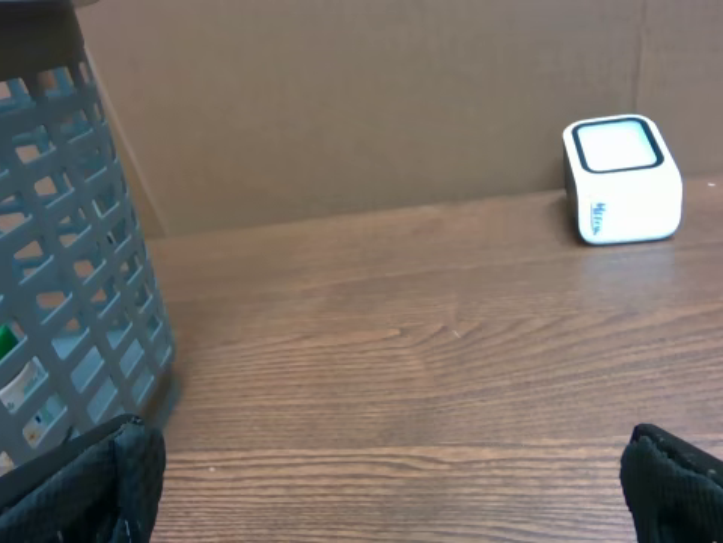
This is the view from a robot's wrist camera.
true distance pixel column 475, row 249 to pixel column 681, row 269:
186 mm
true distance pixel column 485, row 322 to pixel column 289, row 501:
202 mm
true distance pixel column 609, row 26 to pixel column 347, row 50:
284 mm
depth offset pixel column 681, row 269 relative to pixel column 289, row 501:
111 mm
